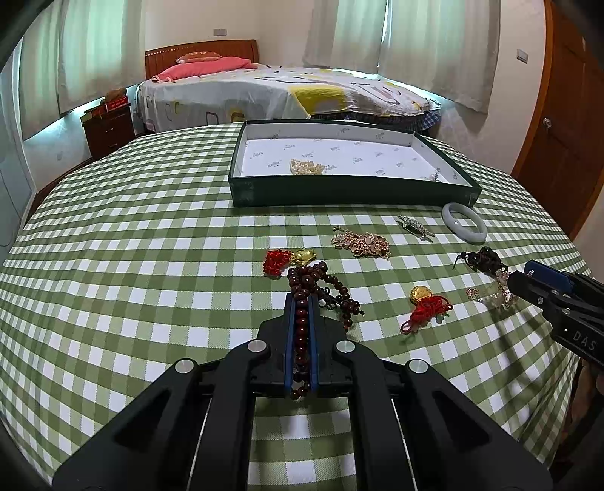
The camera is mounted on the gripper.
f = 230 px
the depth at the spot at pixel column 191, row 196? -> 9.4 in
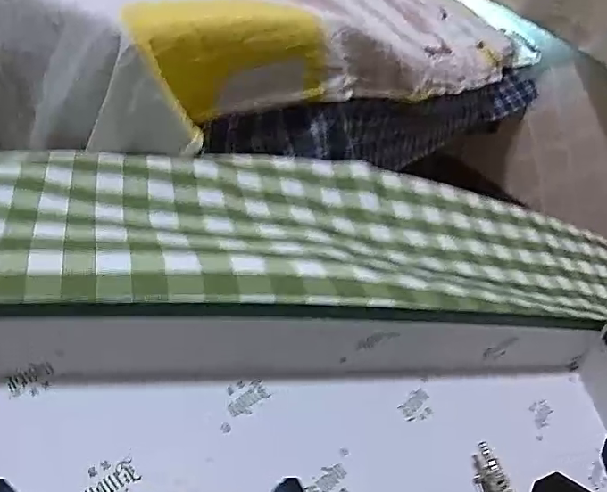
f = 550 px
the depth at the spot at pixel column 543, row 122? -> 59.3 in
